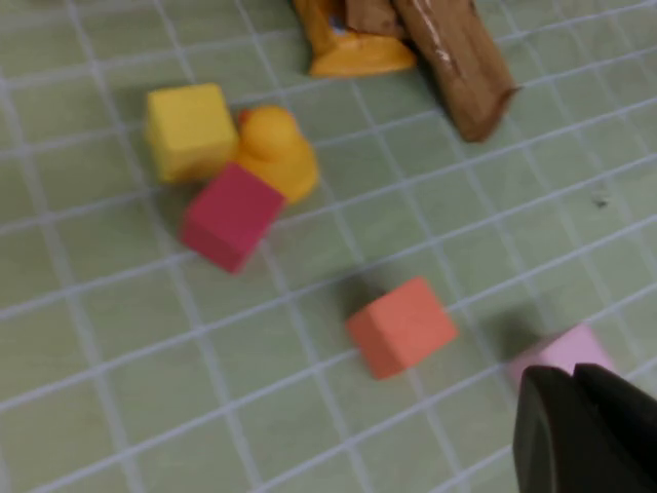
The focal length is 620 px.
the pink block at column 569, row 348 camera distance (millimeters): 341
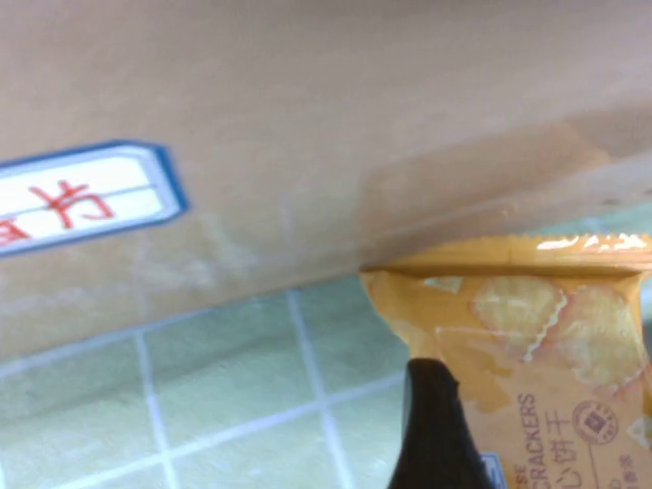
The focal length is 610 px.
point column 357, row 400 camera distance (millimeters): 191
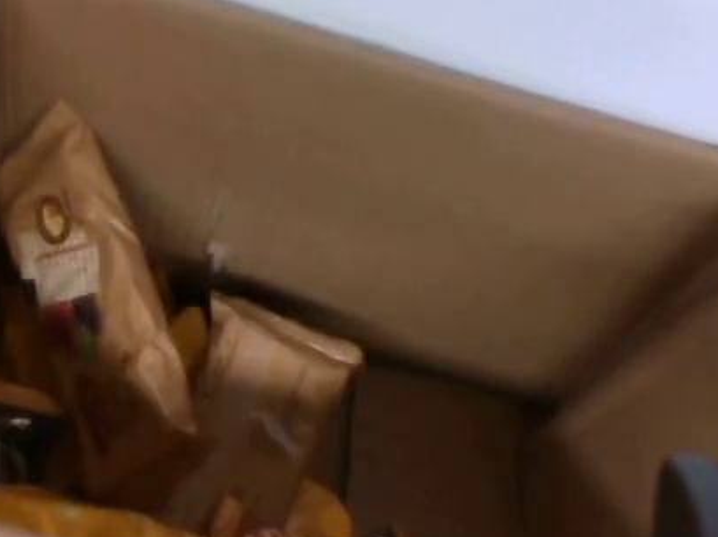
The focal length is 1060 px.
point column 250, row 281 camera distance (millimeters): 473
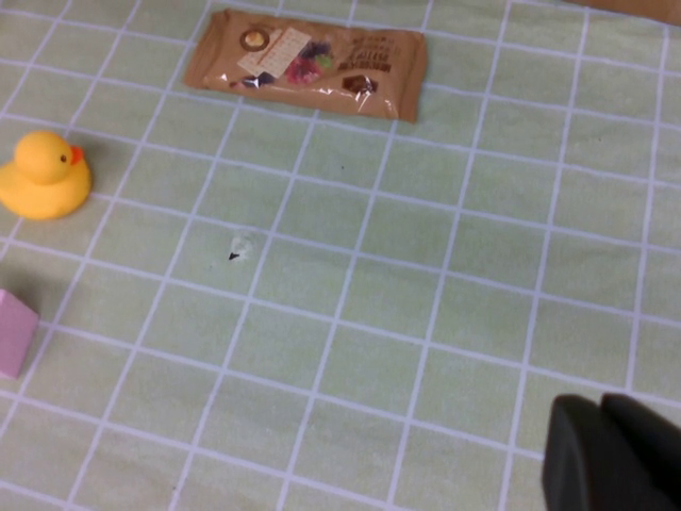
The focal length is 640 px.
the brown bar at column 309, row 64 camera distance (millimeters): 385
